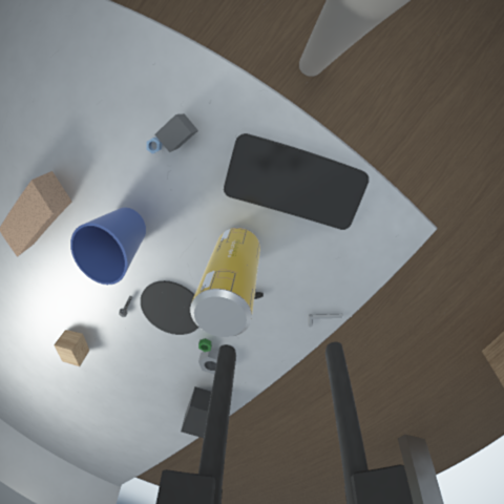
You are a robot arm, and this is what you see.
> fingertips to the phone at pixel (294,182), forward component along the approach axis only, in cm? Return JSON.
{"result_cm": 21.2}
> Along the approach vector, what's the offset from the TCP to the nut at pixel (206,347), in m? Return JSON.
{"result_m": 0.213}
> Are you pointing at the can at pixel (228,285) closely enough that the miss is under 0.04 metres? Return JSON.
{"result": false}
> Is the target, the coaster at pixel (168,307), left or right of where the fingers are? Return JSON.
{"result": "left"}
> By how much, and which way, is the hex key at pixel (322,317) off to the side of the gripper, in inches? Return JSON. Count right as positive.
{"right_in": 2.6}
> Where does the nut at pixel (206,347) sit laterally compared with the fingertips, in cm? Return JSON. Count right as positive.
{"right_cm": -11.0}
